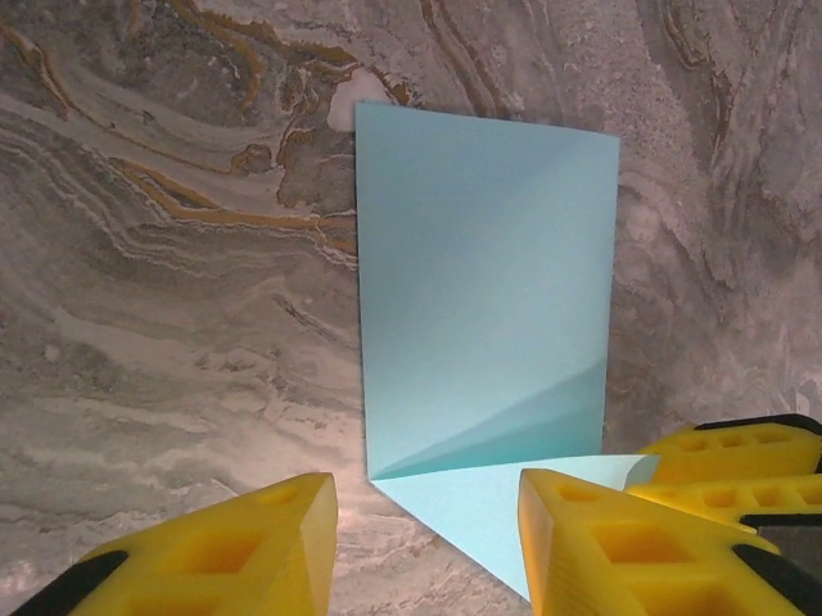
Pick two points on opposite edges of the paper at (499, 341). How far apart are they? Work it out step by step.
True size ≈ 15.9 cm
Endpoints: (490, 120), (511, 587)
Apparent size = √((511 − 490)² + (587 − 120)²) = 467 px
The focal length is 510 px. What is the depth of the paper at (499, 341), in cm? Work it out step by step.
Depth = focal length × true size / apparent size = 510 × 15.9 / 467 = 17.4 cm
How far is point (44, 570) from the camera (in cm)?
9.8
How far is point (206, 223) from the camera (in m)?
0.11
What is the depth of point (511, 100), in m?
0.16
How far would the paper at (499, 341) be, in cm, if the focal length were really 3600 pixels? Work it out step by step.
Depth = focal length × true size / apparent size = 3600 × 15.9 / 467 = 122.6 cm
